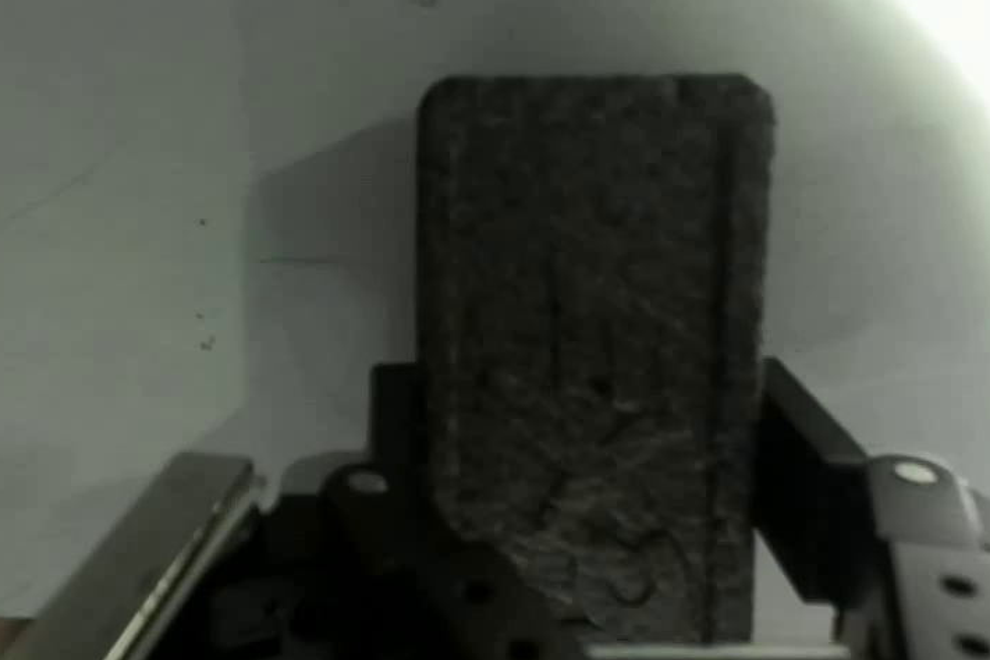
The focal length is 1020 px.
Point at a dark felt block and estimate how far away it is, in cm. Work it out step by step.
Pixel: (593, 177)
Edge pixels: (590, 626), (597, 78)
Size in the image = √((597 - 590)² + (626 - 78)²) = 548 px
True size ≈ 8.1 cm
Depth = focal length · true size / size in the image = 1020 · 8.1 / 548 = 15.1 cm
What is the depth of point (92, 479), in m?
0.202
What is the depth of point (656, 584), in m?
0.152
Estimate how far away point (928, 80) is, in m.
0.172
